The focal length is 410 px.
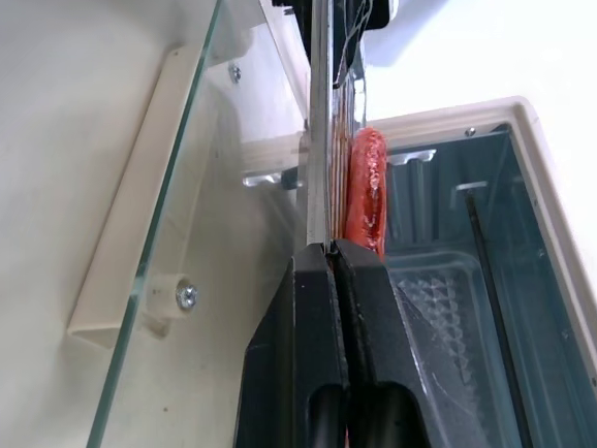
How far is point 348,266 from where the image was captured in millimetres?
76

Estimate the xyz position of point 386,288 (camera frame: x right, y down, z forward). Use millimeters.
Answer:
(15, 11, 71)

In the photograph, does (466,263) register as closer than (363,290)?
No

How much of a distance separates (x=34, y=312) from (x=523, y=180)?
280 millimetres

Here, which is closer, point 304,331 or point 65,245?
point 304,331

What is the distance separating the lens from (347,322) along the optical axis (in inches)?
2.67

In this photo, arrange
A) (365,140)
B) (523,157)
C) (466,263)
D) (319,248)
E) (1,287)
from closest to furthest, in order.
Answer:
(319,248) < (1,287) < (365,140) < (523,157) < (466,263)

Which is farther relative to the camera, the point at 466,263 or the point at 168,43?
the point at 466,263

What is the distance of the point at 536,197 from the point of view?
0.252 meters

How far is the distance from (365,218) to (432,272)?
0.284 m

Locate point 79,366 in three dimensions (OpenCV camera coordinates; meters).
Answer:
(-0.077, 0.050, 0.143)

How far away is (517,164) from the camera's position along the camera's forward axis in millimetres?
277

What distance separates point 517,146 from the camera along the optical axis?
0.894 feet

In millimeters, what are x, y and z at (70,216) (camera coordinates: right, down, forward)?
(-85, -3, 151)

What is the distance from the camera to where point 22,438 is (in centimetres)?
12.1

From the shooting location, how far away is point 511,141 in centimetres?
28.4

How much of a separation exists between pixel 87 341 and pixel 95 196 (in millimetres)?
56

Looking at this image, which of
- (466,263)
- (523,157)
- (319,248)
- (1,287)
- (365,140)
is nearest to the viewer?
(319,248)

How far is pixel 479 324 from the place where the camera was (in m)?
0.362

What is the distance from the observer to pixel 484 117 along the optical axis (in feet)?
0.982

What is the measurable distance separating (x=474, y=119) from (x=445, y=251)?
0.144 metres

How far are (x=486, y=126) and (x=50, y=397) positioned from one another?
303 millimetres
